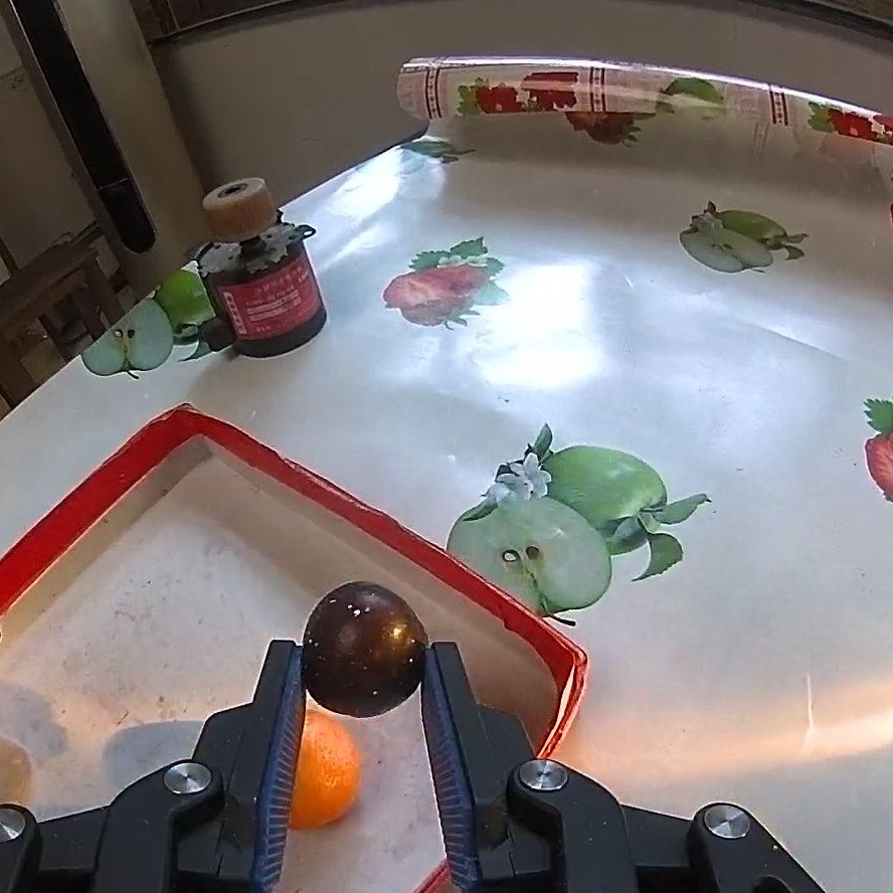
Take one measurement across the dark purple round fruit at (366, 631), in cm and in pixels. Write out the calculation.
True size: about 2.8 cm
Edges: (350, 716), (376, 583)
Apparent size = sqrt((376 - 350)^2 + (716 - 583)^2) = 136 px
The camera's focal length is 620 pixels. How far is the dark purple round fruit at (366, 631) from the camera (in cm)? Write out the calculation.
Depth = focal length * true size / apparent size = 620 * 2.8 / 136 = 12.8 cm
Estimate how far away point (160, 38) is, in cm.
147.7
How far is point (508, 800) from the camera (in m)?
0.073
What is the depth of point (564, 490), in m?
0.227
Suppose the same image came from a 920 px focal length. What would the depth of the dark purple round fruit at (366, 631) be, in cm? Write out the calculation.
Depth = focal length * true size / apparent size = 920 * 2.8 / 136 = 18.9 cm
